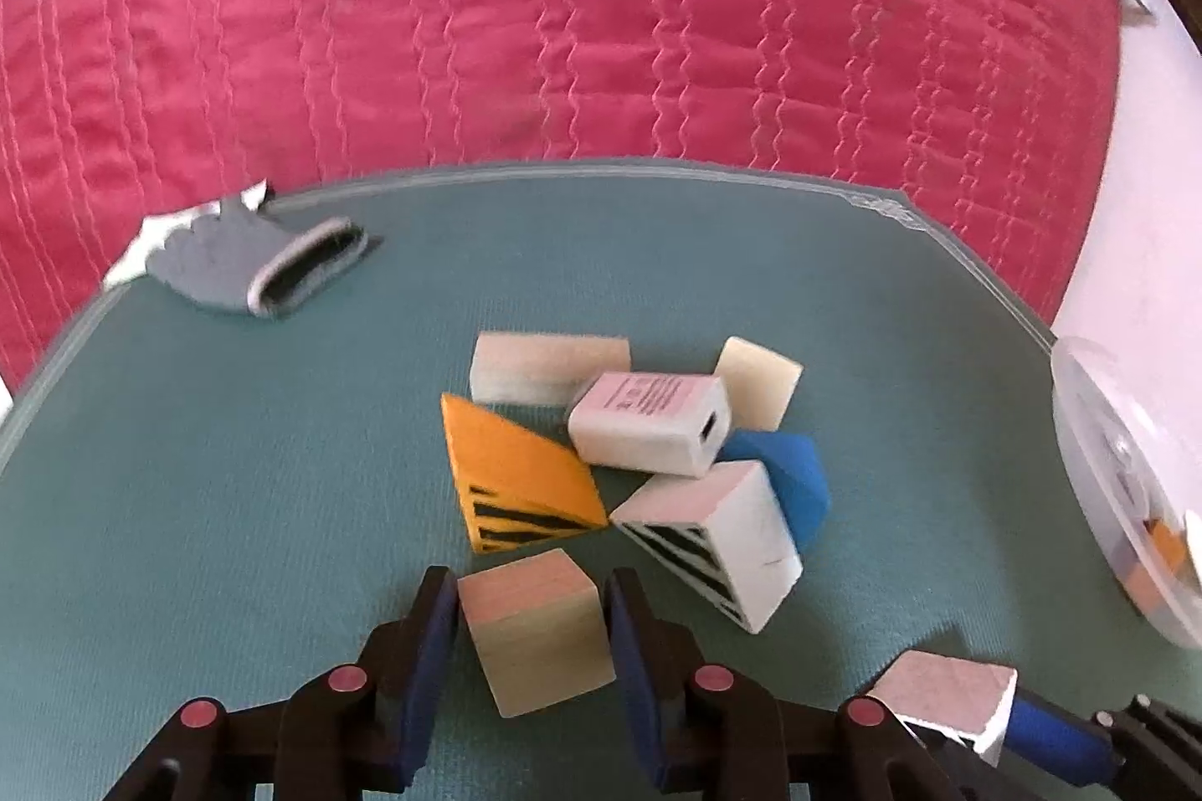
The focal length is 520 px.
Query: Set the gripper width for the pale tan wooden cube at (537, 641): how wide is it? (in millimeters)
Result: ~30 mm
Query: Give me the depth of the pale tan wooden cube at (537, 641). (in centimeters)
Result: ~11.1 cm
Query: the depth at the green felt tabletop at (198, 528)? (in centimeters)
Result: ~15.8 cm
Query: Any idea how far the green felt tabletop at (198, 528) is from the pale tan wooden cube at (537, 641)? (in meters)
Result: ~0.133 m
